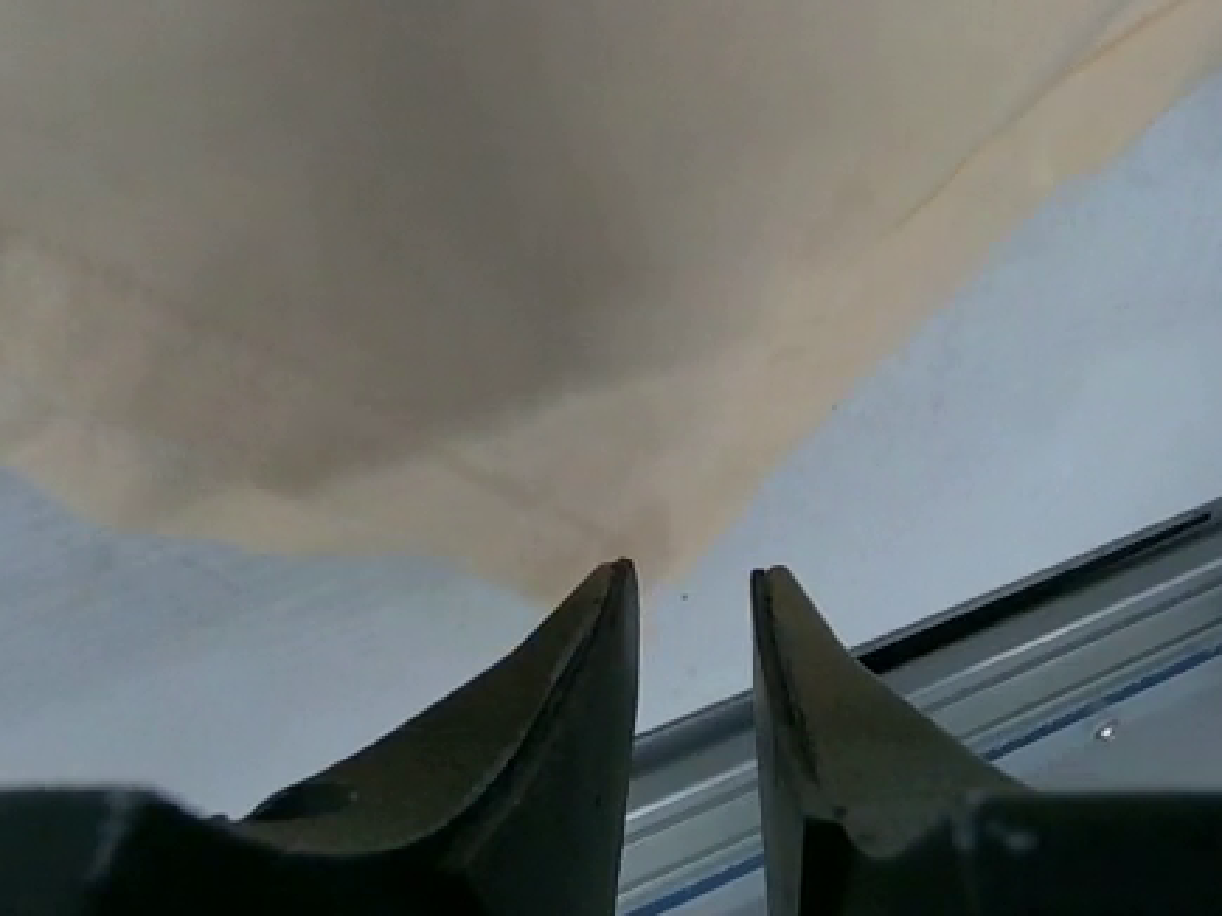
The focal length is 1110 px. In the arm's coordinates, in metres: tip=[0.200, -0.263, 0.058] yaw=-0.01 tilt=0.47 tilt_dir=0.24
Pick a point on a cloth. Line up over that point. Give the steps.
Cloth: pixel (369, 161)
Going straight down, the gripper lands at: (587, 382)
Gap right in the image ≈ -0.024 m
Gap up in the image ≈ 0.046 m
Image right, in the arm's axes = (cos(yaw), sin(yaw)) = (cos(-0.01), sin(-0.01)) = (1.000, -0.010)
Image up, in the arm's axes = (-sin(yaw), cos(yaw)) = (0.010, 1.000)
Move = gap right × image right + gap up × image up = -0.024 × (1.000, -0.010) + 0.046 × (0.010, 1.000) = (-0.024, 0.046) m
Target = tip + move = (0.200, -0.263) + (-0.024, 0.046) = (0.176, -0.217) m
Distance to move = √((-0.024)² + 0.046²) = 0.052 m
Already lined up (within 0.02 m)? 0.052 ≥ 0.02, so no
